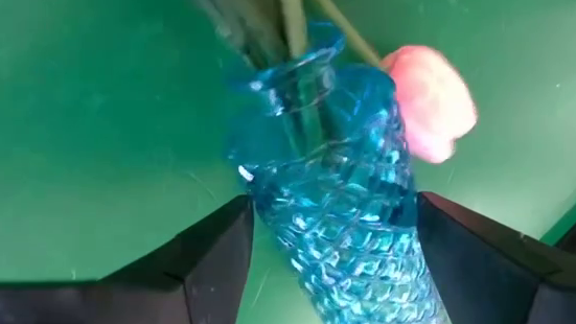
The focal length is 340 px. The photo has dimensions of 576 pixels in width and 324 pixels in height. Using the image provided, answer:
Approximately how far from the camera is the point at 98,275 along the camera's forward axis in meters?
0.12

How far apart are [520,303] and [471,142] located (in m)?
0.14

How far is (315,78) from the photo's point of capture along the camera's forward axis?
97mm

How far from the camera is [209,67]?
0.11m

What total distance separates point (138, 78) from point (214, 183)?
45 millimetres

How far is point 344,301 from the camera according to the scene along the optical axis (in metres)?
0.11

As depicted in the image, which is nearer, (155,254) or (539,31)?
(155,254)

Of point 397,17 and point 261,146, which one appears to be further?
point 397,17

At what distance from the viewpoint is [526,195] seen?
0.23 m

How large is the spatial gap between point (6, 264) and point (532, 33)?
0.799ft

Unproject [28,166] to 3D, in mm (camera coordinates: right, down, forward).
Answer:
(-76, 1, 100)

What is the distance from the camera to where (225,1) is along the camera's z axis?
100 mm

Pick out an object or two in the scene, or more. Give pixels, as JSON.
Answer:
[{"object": "blue textured glass vase", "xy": [340, 217]}]

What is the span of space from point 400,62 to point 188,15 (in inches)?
3.09

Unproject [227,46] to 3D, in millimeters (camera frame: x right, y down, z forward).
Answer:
(-20, -38, 109)

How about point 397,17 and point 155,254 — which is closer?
point 155,254

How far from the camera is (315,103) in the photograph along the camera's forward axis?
0.10 meters

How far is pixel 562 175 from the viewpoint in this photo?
0.785 feet
